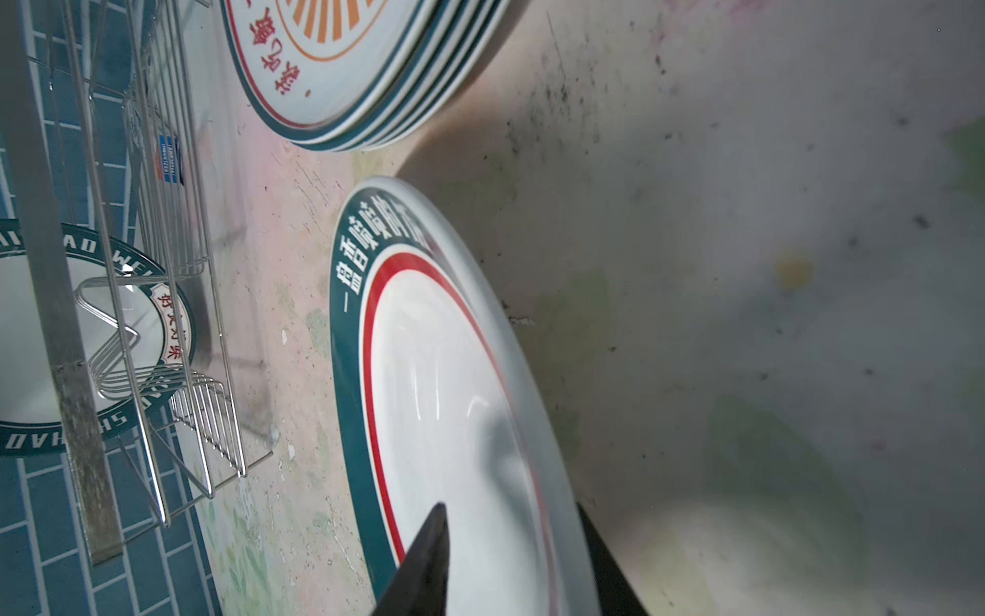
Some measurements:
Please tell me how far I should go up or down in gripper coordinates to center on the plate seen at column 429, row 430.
2.5 centimeters down
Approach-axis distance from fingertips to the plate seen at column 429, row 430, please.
5.9 centimeters
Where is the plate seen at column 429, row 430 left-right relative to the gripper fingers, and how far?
3.1 centimeters left
